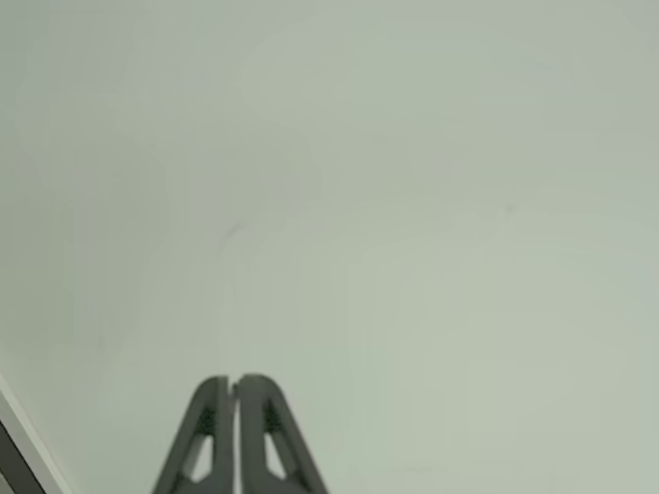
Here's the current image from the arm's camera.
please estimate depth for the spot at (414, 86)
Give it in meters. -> 0.563
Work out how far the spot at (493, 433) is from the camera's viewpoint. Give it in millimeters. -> 694
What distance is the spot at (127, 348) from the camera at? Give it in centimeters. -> 64.9
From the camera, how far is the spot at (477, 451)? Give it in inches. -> 27.6
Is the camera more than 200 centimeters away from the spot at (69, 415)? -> no
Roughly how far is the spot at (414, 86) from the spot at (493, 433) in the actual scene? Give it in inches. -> 14.4
